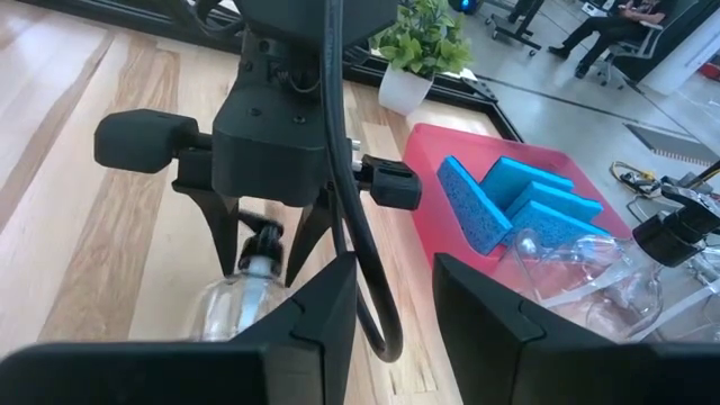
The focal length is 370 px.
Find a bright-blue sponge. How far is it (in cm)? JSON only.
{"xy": [486, 225], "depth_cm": 36.6}
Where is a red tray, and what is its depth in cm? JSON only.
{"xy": [435, 142], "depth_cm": 43.1}
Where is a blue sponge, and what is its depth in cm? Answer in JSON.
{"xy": [578, 207], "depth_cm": 43.1}
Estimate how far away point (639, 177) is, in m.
2.956
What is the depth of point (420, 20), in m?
0.479
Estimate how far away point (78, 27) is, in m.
0.433
